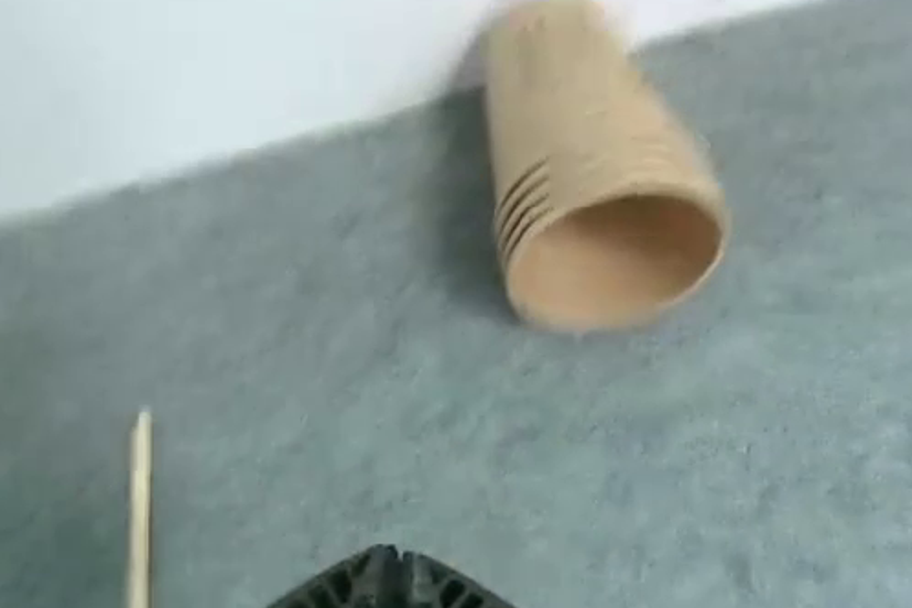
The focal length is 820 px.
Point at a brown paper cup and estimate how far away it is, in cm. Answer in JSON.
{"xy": [608, 220], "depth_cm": 31.9}
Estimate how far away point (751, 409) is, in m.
0.300
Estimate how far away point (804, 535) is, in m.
0.283
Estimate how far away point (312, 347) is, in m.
0.322
